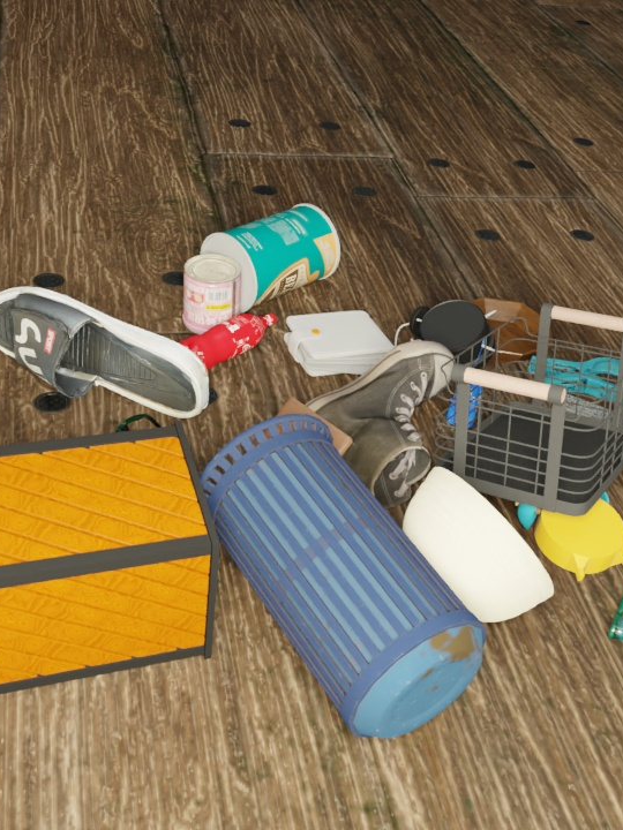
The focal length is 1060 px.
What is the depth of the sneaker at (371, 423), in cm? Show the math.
Edge pixels: (343, 456), (450, 381)
Real span across the view ≈ 13.5 cm
Span in the image = √((450 - 343)² + (456 - 381)²) = 131 px
Distance = focal length · real span / span in the image = 1060 · 13.5 / 131 = 109.2 cm
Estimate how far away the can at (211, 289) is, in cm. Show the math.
Edge pixels: (203, 253), (203, 333)
Real span across the view ≈ 9.4 cm
Span in the image = 333 - 253 = 80 px
Distance = focal length · real span / span in the image = 1060 · 9.4 / 80 = 124.5 cm
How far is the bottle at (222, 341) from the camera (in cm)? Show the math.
Edge pixels: (196, 355), (276, 316)
Real span across the view ≈ 10.2 cm
Span in the image = √((276 - 196)² + (355 - 316)²) = 89 px
Distance = focal length · real span / span in the image = 1060 · 10.2 / 89 = 121.5 cm
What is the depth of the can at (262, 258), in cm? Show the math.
Edge pixels: (202, 253), (318, 207)
Real span across the view ≈ 15.5 cm
Span in the image = √((318 - 202)² + (253 - 207)²) = 125 px
Distance = focal length · real span / span in the image = 1060 · 15.5 / 125 = 131.4 cm
